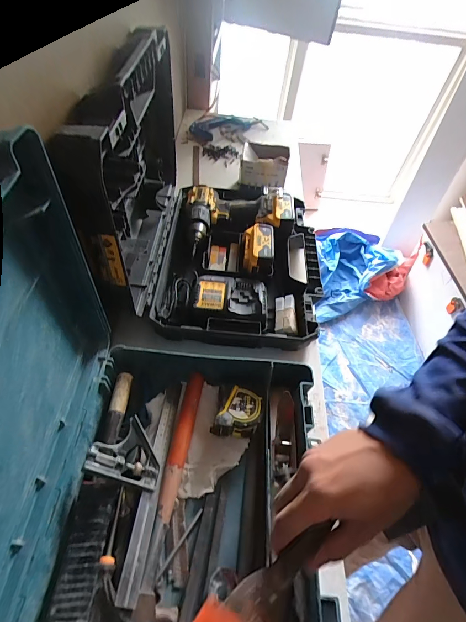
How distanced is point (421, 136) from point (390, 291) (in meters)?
1.180

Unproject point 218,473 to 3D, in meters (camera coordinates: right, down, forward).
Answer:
(-0.022, 0.246, 0.513)

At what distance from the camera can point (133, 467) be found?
47.1 cm

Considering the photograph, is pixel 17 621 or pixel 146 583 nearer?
pixel 17 621

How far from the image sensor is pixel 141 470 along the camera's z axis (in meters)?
0.475

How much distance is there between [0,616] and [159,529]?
0.172 m

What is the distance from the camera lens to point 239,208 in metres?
0.818

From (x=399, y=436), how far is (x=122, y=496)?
387 mm

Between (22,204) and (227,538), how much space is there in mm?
474

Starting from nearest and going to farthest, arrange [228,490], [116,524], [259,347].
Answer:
[116,524]
[228,490]
[259,347]

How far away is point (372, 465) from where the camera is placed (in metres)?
0.267

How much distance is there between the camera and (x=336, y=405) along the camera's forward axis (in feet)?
4.681

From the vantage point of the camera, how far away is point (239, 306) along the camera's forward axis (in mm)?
649

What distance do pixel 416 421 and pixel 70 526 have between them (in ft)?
1.406

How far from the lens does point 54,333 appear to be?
40.6 centimetres

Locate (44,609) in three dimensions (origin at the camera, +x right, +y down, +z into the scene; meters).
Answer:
(-0.209, 0.331, 0.376)

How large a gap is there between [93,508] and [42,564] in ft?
0.233

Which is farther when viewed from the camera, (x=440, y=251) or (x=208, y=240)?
(x=440, y=251)

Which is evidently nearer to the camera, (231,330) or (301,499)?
(301,499)

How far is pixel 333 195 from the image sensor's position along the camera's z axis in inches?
93.14

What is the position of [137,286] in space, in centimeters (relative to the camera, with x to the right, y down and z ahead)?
(-17.8, -4.6, 63.3)

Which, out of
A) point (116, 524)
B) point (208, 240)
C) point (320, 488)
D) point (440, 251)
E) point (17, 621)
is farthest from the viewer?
point (440, 251)

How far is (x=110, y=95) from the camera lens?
422mm
